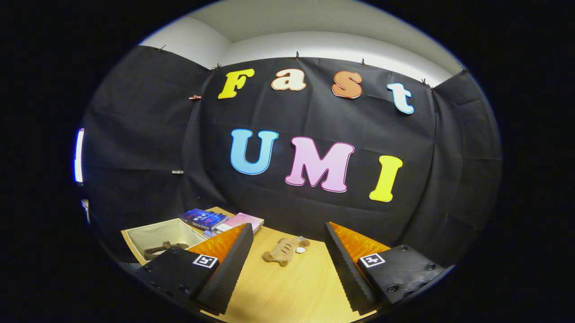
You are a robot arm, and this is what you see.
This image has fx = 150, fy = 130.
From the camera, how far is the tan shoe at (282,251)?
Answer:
51.8 cm
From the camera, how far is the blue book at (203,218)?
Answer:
65.2 cm
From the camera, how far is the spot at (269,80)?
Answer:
89.0 cm
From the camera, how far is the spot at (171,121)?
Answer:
87.8 cm
